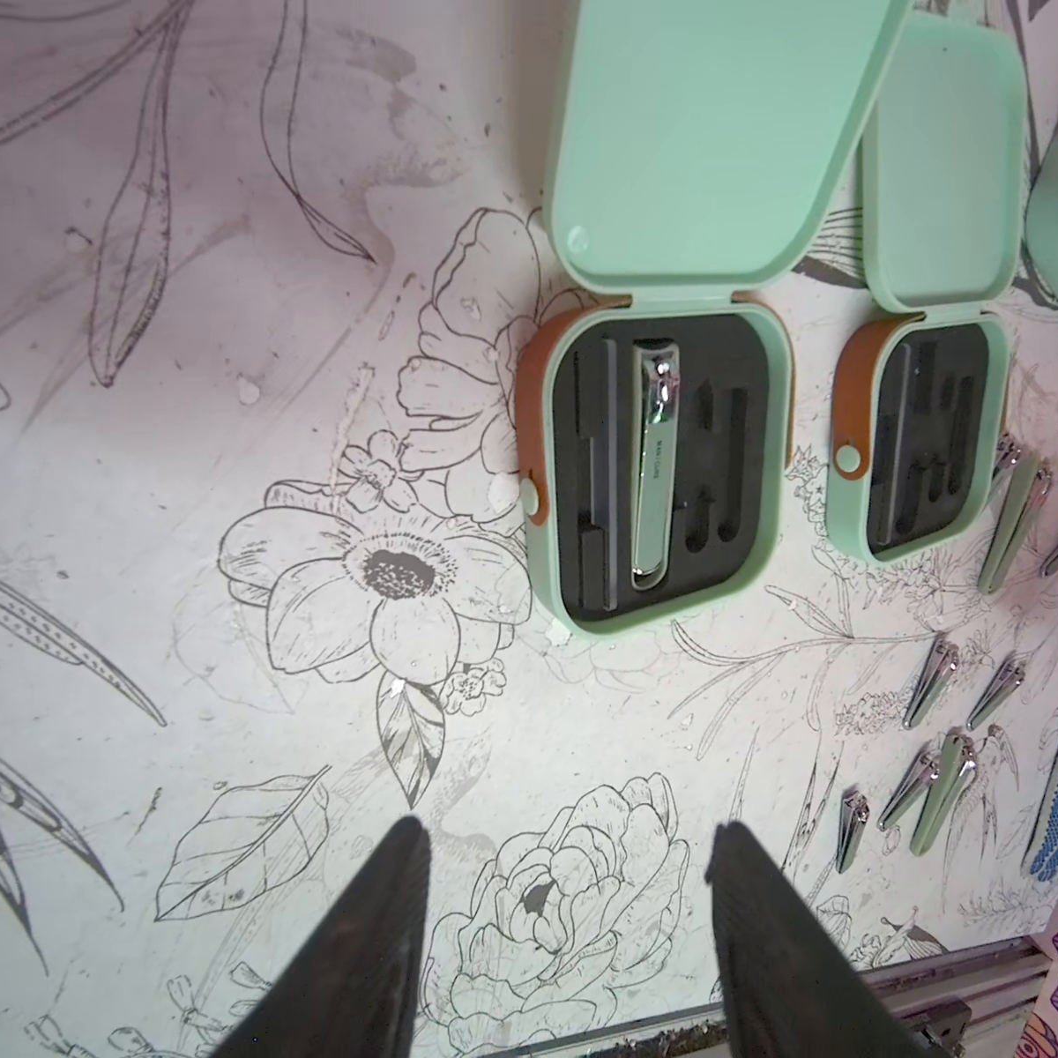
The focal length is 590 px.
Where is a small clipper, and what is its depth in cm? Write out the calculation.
Position in the image: (942, 659)
Edge pixels: (912, 727), (951, 642)
Span in the image = √((951 − 912)² + (727 − 642)²) = 94 px
Physical span ≈ 5.5 cm
Distance = focal length × physical span ÷ span in the image = 590 × 5.5 ÷ 94 = 34.5 cm
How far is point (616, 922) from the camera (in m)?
0.281
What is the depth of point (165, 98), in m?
0.138
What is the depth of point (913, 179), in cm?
25.8
